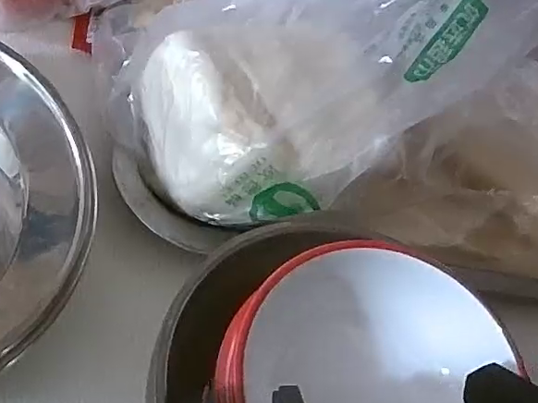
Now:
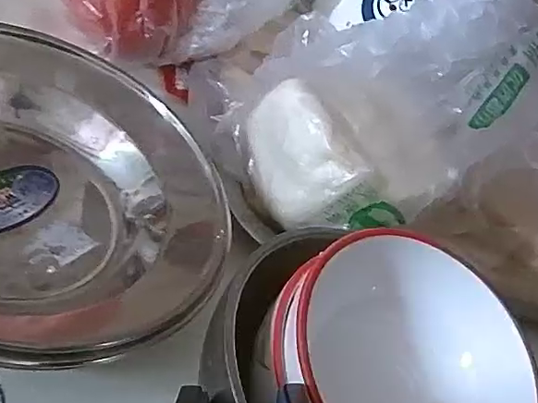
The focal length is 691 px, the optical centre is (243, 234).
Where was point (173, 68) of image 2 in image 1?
[85, 18]
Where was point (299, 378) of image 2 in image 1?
out of view
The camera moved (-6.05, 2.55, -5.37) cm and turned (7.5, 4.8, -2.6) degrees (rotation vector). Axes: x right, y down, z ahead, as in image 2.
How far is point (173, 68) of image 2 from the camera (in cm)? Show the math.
Same point in image 1: (85, 18)
Lens distortion: too large to triangulate
Depth ≈ 36.5 cm
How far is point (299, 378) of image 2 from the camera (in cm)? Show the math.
Same point in image 1: out of view, so can't triangulate
Depth ≈ 16.3 cm
